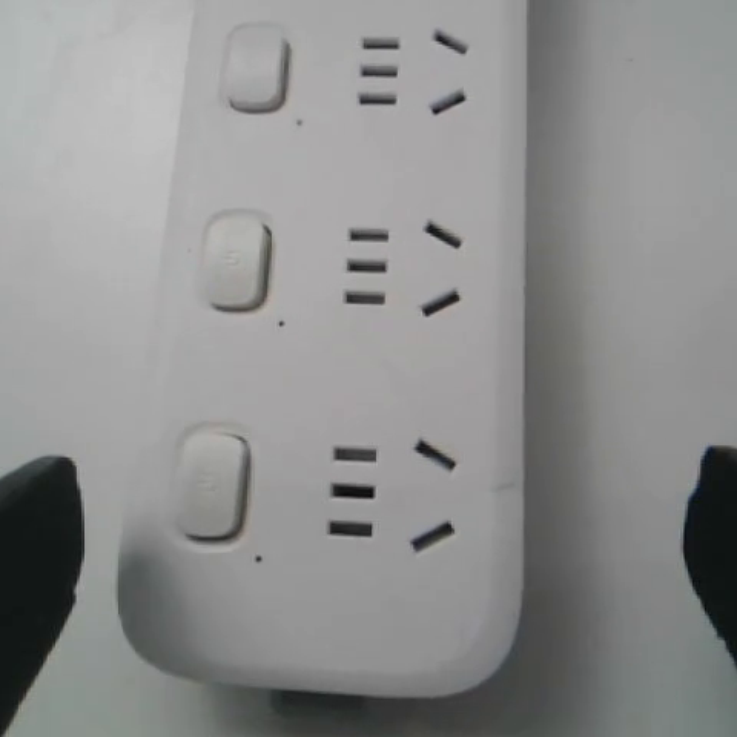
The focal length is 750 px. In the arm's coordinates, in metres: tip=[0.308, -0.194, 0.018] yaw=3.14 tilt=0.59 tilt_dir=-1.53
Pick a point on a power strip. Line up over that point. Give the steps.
Power strip: pixel (350, 355)
Where the gripper would land: (388, 535)
Error right in the picture ~ -0.006 m
Error up in the picture ~ 0.028 m
Picture right, in the arm's axes = (cos(yaw), sin(yaw)) = (cos(3.14), sin(3.14)) = (-1.000, 0.002)
Picture up, in the arm's axes = (-sin(yaw), cos(yaw)) = (-0.002, -1.000)
Move = error right * picture right + error up * picture up = -0.006 * (-1.000, 0.002) + 0.028 * (-0.002, -1.000) = (0.006, -0.028) m
New position = tip + move = (0.308, -0.194) + (0.006, -0.028) = (0.314, -0.222) m
Length of the move = sqrt(0.006**2 + (-0.028)**2) = 0.029 m
Lined up already (within 0.02 m)? 0.029 >= 0.02, so no
